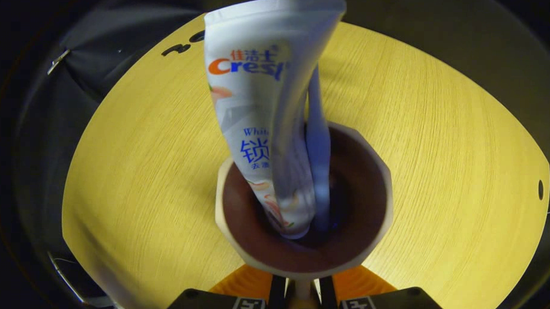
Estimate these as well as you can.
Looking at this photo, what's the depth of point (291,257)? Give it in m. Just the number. 0.086
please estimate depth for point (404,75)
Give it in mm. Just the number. 227
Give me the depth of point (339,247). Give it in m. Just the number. 0.085
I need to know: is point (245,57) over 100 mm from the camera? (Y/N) N
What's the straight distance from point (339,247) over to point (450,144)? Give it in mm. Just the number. 241
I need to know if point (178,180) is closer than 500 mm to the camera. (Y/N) Y
